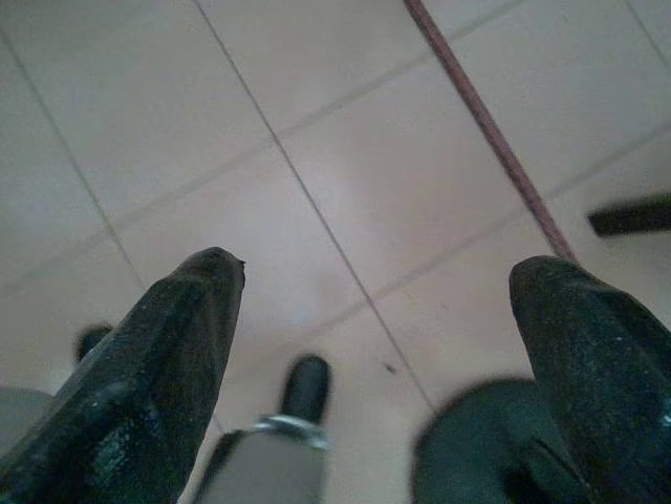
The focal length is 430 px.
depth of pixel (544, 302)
About 8.3 cm.
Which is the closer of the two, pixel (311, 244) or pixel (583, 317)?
I'd say pixel (583, 317).
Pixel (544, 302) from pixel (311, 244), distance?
Close to 57.3 cm.
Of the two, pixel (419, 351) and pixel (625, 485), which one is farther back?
I think pixel (419, 351).
